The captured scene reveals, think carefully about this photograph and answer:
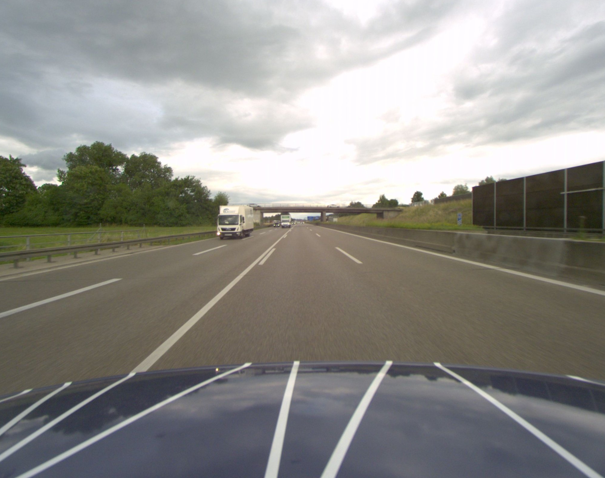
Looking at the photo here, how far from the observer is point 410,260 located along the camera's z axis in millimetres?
11015

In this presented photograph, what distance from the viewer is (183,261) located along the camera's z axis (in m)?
12.2

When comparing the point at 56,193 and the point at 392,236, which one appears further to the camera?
the point at 56,193

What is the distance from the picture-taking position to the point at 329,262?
11.1 metres

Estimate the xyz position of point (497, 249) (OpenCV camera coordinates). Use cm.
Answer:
(637, 32, 912)

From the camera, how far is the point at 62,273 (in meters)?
9.96

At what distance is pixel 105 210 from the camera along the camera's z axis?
67.9 metres

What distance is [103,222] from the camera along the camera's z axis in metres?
70.6

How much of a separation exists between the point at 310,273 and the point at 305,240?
15106 mm

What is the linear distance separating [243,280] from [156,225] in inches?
2811

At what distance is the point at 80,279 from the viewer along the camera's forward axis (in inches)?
346

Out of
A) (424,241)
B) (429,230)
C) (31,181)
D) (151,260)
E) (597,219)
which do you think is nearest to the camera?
(151,260)

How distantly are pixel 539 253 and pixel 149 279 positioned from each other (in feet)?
36.9

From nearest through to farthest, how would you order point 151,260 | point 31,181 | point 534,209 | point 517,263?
point 517,263 → point 151,260 → point 534,209 → point 31,181

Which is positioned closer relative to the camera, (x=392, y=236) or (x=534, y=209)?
(x=392, y=236)

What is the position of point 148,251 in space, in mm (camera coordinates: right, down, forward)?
(-9728, 786, 17021)

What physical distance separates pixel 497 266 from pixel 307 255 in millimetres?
7645

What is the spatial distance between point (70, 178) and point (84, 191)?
28.9ft

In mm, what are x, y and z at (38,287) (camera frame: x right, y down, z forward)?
(-7555, 1381, 7733)

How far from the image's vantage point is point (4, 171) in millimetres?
64582

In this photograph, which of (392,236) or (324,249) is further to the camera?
(392,236)

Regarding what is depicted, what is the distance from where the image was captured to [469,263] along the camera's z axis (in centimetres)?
1008

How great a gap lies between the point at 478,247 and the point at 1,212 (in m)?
99.8
